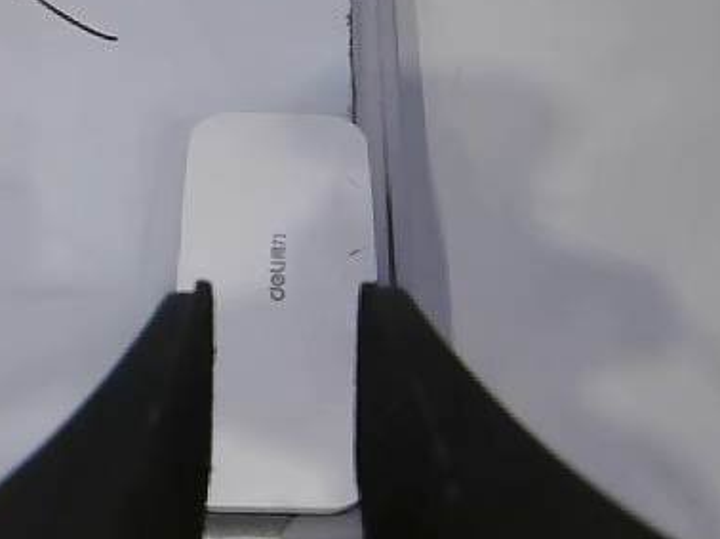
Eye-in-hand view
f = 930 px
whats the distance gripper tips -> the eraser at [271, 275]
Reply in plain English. The Euclidean distance from the gripper fingertips to the eraser at [271, 275] is 16.4cm.
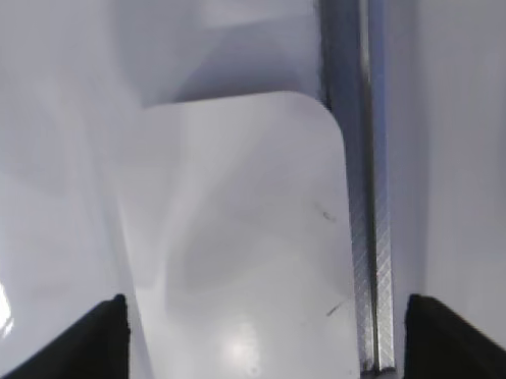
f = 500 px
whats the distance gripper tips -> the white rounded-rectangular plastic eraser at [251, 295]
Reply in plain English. The Euclidean distance from the gripper fingertips to the white rounded-rectangular plastic eraser at [251, 295] is 2.0cm.
